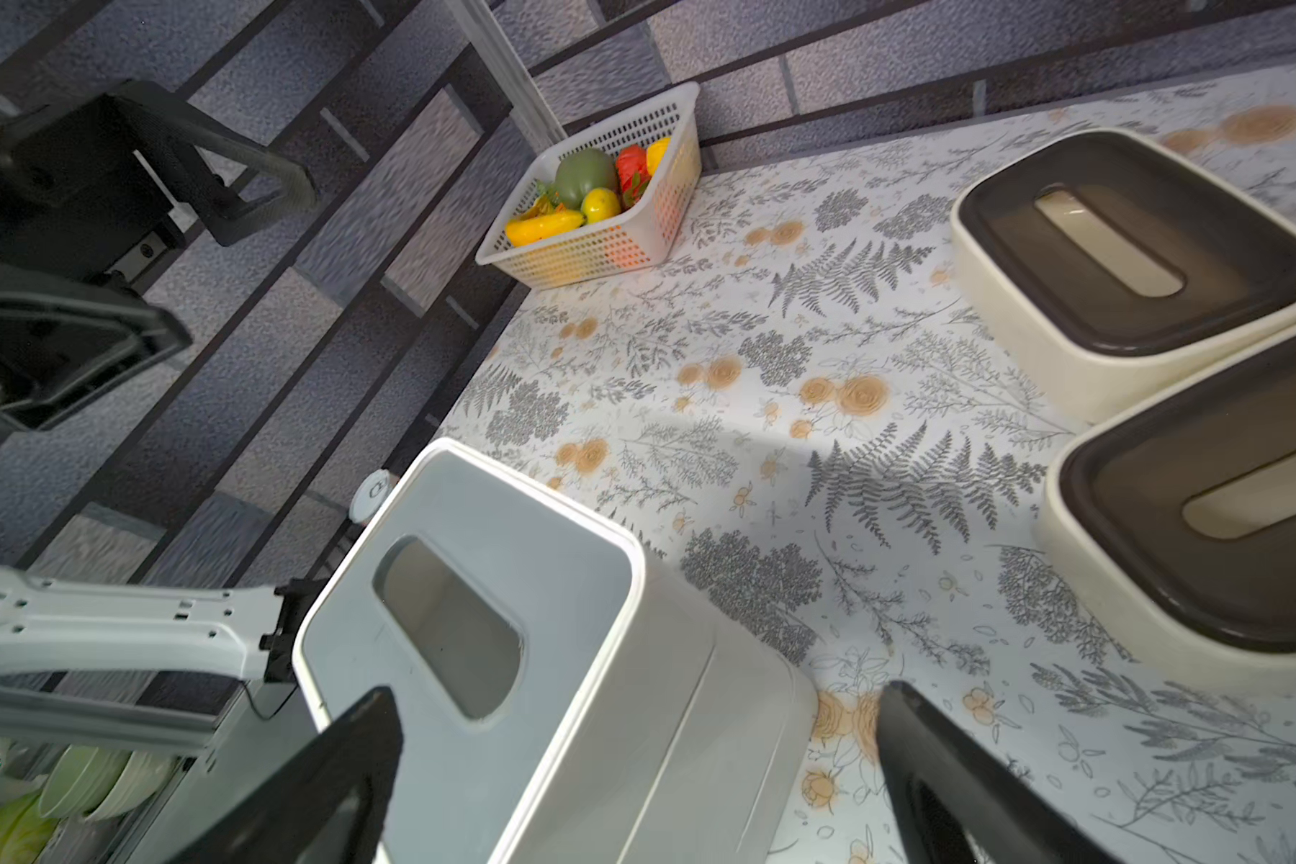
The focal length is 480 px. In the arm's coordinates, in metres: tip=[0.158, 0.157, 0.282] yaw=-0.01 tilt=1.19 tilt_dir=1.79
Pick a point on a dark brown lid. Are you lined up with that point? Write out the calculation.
Dark brown lid: pixel (1185, 214)
Spot straight below the gripper: (873, 804)
Offset right in the picture: about 0.260 m
Offset up in the picture: about 0.260 m
Picture right, in the arm's axes = (cos(yaw), sin(yaw)) = (cos(-0.01), sin(-0.01)) = (1.000, -0.010)
Picture up, in the arm's axes = (-sin(yaw), cos(yaw)) = (0.010, 1.000)
Move = offset right * picture right + offset up * picture up = 0.260 * (1.000, -0.010) + 0.260 * (0.010, 1.000) = (0.263, 0.257) m
New position = tip + move = (0.158, 0.157) + (0.263, 0.257) = (0.421, 0.414) m
Distance to move = sqrt(0.263^2 + 0.257^2) = 0.368 m
Lined up (within 0.02 m)? 0.368 >= 0.02, so no
